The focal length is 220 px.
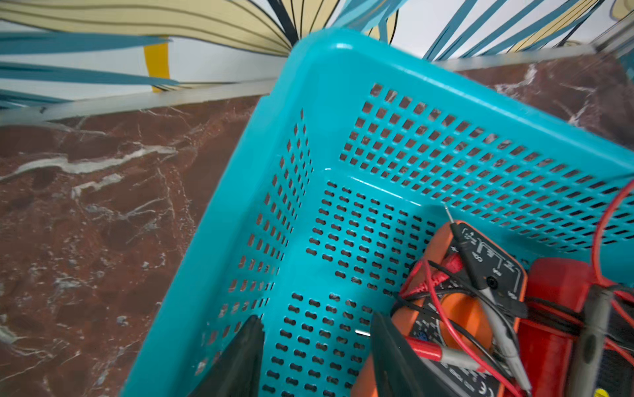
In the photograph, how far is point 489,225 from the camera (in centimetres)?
21.3

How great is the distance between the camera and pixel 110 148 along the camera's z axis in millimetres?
198

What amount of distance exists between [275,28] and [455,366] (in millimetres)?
294

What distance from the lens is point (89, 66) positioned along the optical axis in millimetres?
197

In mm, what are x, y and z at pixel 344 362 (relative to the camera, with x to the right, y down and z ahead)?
(22, 123, 177)

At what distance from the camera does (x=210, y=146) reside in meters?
0.212

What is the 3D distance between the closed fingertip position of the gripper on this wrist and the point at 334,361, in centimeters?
10.8

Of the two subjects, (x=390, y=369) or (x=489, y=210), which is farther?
(x=489, y=210)

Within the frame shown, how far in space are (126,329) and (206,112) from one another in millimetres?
182

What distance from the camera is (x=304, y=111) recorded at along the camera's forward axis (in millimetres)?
139

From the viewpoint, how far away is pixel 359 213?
209mm

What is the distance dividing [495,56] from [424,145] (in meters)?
0.291

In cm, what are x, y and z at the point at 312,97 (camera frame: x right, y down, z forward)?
(-0.2, -6.0, 14.2)

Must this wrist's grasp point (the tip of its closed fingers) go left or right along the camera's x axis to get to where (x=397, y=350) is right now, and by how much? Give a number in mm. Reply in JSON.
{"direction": "right", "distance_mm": 26}

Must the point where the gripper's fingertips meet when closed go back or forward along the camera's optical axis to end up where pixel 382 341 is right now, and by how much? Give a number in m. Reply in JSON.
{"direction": "back", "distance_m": 0.019}

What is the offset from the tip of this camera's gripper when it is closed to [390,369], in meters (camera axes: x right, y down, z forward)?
(0.023, -0.001, -0.027)

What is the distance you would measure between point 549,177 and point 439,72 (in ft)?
0.355

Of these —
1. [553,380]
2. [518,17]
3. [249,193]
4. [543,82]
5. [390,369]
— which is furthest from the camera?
[543,82]

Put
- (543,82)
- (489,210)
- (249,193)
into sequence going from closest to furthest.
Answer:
(249,193)
(489,210)
(543,82)

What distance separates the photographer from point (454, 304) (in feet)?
0.536

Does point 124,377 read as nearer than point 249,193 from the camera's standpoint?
No

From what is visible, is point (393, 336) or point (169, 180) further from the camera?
point (169, 180)

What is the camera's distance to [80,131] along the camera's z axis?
19.8 cm

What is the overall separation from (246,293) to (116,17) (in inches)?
8.63

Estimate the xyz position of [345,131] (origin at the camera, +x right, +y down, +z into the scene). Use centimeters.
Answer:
(2.2, -4.7, 17.1)

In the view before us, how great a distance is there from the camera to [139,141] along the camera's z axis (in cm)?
20.3

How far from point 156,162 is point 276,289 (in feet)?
0.496
